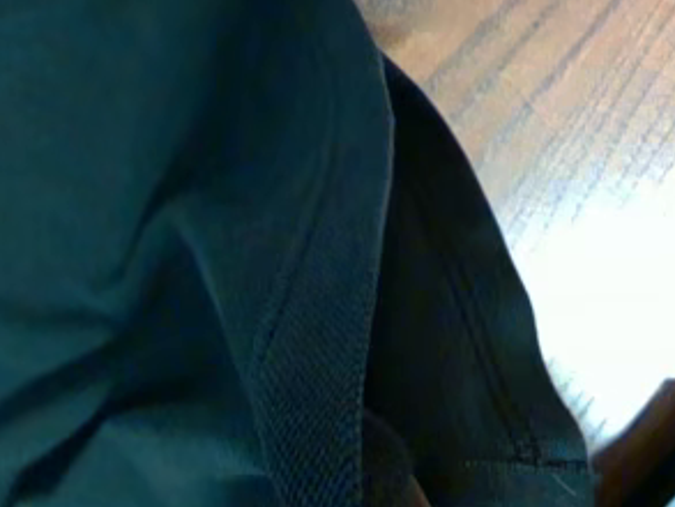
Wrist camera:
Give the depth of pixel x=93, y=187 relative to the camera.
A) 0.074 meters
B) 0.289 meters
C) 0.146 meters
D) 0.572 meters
B)
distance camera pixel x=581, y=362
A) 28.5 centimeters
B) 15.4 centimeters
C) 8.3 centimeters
A)
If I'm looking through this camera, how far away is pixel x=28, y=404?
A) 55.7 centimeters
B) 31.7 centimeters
B)
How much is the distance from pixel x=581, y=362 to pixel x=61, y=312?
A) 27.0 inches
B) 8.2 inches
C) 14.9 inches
B)
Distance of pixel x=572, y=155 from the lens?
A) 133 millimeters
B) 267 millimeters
B)
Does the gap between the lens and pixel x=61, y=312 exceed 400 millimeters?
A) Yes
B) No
B)
